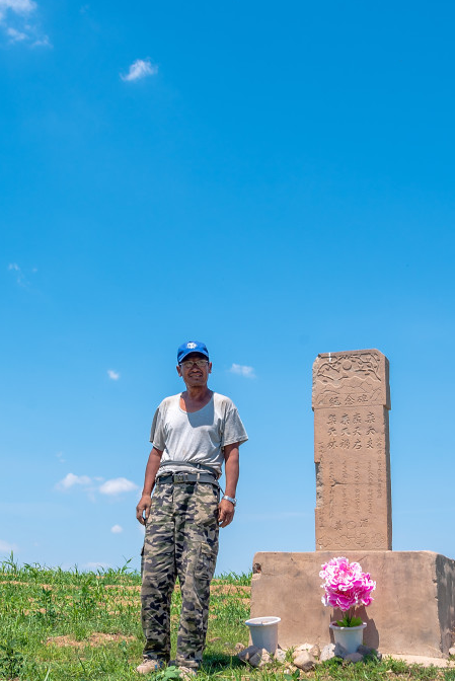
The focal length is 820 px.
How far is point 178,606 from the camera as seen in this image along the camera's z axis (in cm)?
802

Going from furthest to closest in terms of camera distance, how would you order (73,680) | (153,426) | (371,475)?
(371,475) → (153,426) → (73,680)

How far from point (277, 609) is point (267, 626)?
954 mm

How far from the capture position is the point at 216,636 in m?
6.88

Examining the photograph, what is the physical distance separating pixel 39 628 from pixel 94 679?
1.87 meters

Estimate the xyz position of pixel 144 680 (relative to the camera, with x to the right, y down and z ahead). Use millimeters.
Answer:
(-491, 2015, 4779)

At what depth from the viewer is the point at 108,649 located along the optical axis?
6076 mm

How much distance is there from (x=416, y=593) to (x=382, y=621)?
36 cm

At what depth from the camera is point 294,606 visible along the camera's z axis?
6823 mm

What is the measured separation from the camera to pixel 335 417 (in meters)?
7.44

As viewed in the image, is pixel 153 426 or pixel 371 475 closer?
pixel 153 426

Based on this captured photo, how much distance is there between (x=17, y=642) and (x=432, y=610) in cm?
323

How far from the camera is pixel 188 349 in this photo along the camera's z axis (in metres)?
5.63

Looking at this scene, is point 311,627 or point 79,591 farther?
point 79,591

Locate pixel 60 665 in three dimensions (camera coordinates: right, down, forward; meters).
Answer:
(-1.11, 2.16, 5.34)

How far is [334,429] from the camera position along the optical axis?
743 centimetres

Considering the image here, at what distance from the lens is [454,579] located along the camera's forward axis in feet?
23.4

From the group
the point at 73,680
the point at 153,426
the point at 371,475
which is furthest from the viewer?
the point at 371,475

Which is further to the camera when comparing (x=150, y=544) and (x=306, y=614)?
(x=306, y=614)

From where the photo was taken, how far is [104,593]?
867 cm

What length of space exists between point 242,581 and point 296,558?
3221 mm

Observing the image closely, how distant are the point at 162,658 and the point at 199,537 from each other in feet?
2.98

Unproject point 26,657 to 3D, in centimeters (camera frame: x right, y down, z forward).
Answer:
(-136, 216, 546)
